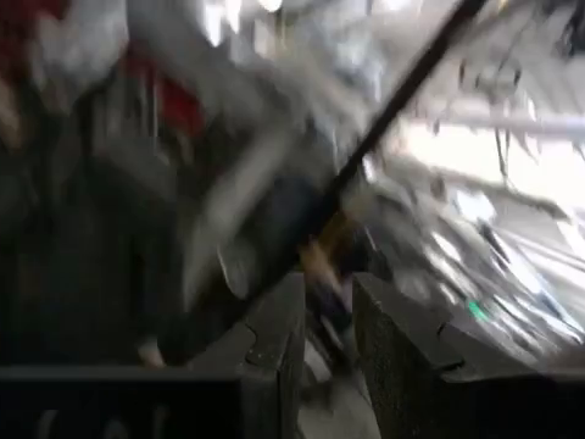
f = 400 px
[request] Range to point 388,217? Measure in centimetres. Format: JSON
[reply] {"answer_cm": 469.8}
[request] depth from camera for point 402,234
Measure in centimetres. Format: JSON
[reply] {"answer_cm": 463.1}
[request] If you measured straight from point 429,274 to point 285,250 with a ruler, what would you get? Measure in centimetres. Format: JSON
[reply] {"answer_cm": 417.1}
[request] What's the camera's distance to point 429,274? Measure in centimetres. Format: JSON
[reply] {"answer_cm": 450.7}
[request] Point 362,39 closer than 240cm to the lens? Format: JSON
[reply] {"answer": false}
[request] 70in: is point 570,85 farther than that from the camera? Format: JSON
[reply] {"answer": true}
